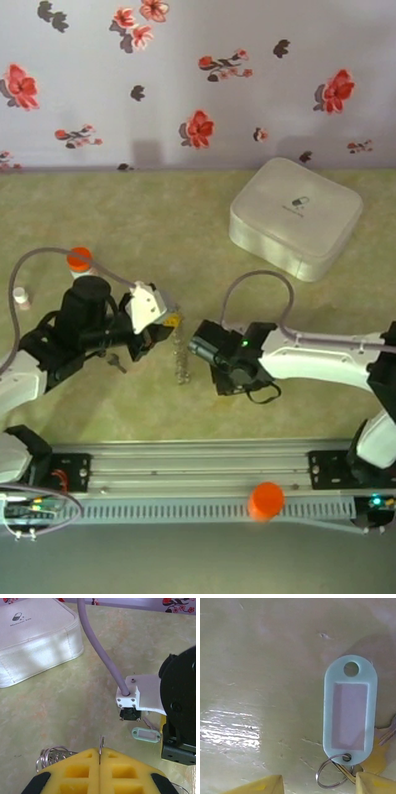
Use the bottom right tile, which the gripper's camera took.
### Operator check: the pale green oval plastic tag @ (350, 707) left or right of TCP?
right

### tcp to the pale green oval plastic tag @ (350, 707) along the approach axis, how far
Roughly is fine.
0.02 metres

